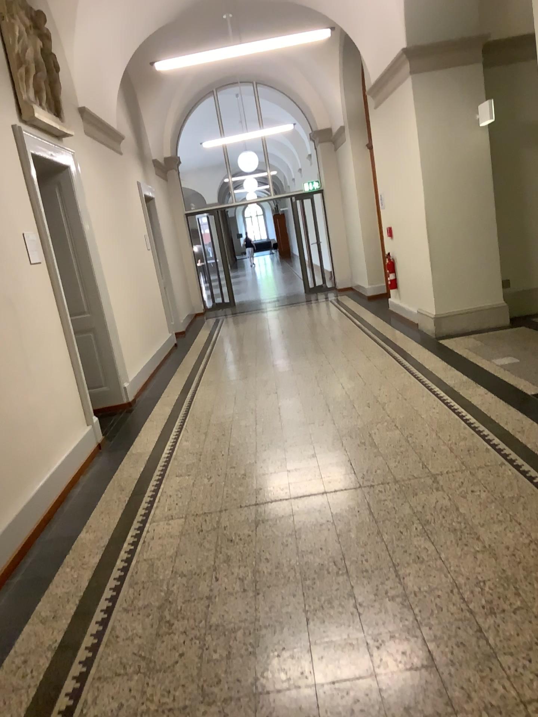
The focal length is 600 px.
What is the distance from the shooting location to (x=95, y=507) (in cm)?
362

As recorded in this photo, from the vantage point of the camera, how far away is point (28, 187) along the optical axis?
4.18 m

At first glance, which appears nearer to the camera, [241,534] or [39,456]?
[241,534]

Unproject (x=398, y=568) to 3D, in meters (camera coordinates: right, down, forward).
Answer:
(0.54, 0.90, 2.53)

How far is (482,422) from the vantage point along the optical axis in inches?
157

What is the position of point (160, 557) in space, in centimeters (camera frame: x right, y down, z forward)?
(-55, 99, 294)

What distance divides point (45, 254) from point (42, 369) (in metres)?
0.87

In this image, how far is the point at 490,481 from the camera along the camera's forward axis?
314 cm

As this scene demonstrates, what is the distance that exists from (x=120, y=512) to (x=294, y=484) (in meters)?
1.03

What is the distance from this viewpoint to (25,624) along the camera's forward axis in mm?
2559

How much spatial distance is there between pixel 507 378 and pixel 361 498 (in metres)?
2.24

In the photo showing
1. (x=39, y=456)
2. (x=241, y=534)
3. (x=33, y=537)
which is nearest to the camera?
(x=241, y=534)

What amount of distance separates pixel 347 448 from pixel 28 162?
2.99 meters

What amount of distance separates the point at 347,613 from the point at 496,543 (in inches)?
30.2

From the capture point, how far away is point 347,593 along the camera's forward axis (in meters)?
2.41

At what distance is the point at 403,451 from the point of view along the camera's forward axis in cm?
373

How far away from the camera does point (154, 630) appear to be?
239 cm

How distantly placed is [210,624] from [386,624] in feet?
2.27

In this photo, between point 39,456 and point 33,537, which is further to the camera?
point 39,456

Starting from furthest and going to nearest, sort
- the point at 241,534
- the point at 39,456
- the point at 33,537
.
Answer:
the point at 39,456 → the point at 33,537 → the point at 241,534

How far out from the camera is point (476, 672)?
1909mm

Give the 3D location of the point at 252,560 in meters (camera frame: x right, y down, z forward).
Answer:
(-0.08, 0.95, 2.78)
